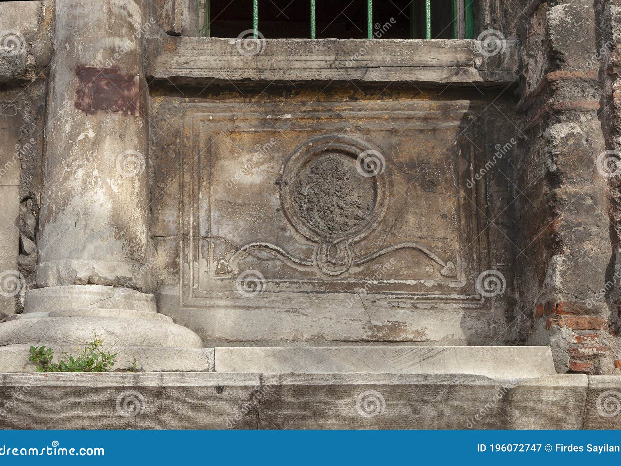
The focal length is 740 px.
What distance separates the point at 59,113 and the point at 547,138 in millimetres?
3038

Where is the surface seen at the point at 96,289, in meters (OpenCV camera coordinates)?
(-1.23, 0.33, 4.28)

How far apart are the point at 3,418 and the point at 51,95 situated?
2150 millimetres

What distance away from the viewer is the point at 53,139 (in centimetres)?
467

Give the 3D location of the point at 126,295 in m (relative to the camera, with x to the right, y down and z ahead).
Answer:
(-1.07, 0.37, 4.36)

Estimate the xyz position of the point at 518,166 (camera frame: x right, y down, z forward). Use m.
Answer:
(1.40, -0.44, 4.99)

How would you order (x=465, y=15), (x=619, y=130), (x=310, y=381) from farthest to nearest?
1. (x=465, y=15)
2. (x=619, y=130)
3. (x=310, y=381)

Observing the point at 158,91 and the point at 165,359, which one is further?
the point at 158,91

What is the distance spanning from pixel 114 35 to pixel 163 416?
8.15 ft

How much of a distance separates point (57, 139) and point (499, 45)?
2983 mm

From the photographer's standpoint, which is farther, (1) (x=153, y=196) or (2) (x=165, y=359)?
(1) (x=153, y=196)

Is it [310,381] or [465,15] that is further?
[465,15]

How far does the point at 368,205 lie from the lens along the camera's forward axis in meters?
4.97

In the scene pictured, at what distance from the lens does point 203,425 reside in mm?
3657

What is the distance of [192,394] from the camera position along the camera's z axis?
12.0 ft

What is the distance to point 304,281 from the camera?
4852 millimetres

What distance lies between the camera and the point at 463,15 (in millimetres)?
5437

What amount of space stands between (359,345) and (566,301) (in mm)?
1280

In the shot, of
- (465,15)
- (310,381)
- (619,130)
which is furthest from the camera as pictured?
(465,15)

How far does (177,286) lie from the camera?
481 cm

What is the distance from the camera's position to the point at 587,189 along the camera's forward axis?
4.48 metres

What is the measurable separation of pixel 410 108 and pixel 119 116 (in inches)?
76.3

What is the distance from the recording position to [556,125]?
4.57 m
